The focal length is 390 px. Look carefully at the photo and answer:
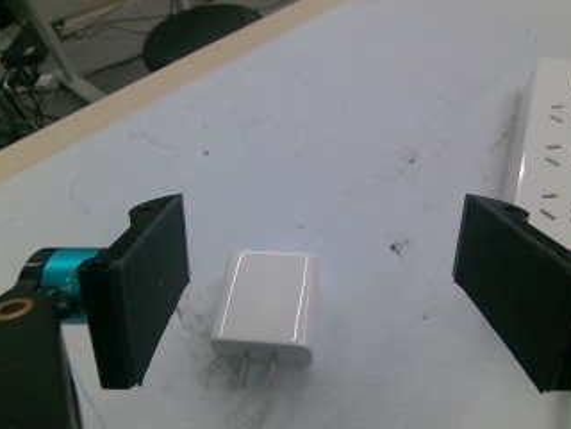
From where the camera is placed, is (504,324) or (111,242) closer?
(504,324)

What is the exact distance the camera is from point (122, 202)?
10.57 inches

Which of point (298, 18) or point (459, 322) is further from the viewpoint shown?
point (298, 18)

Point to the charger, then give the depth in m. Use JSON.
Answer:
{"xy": [266, 304], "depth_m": 0.179}

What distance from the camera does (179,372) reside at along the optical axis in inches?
7.54

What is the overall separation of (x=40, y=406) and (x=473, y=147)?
0.290 metres

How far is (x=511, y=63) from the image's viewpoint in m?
0.337

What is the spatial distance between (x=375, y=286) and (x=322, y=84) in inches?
7.88

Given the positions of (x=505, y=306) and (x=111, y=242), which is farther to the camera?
(x=111, y=242)

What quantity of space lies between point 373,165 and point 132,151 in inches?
7.26

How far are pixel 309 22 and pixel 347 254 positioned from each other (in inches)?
11.69

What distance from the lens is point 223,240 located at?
0.240 meters

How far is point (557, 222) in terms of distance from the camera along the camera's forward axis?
0.192 m

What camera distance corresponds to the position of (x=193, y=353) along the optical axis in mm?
197

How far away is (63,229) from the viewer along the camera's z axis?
0.844ft

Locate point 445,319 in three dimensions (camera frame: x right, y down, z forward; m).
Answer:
(0.082, 0.053, 0.197)

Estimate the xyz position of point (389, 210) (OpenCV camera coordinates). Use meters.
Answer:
(0.066, -0.003, 0.245)

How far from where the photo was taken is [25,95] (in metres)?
1.594
